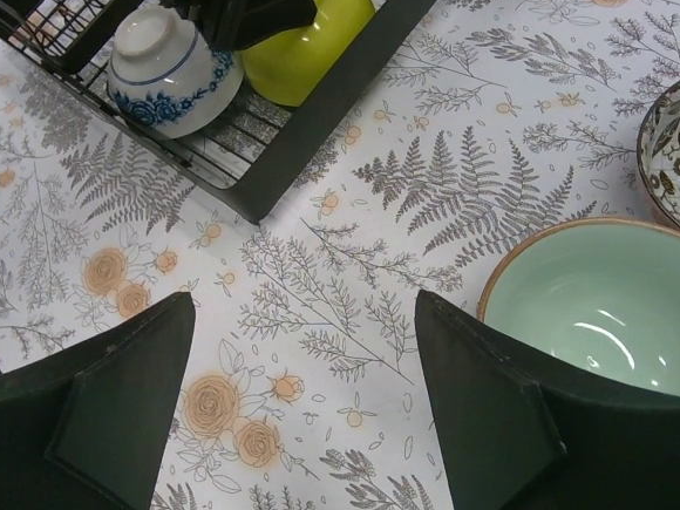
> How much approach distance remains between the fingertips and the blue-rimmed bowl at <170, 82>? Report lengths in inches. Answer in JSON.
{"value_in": 9}
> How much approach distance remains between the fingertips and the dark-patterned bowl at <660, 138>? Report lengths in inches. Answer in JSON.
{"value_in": 5}
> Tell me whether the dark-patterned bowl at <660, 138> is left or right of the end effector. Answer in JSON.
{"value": "right"}
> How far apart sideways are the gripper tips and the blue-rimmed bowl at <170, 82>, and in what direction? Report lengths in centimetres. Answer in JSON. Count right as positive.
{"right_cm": -10}
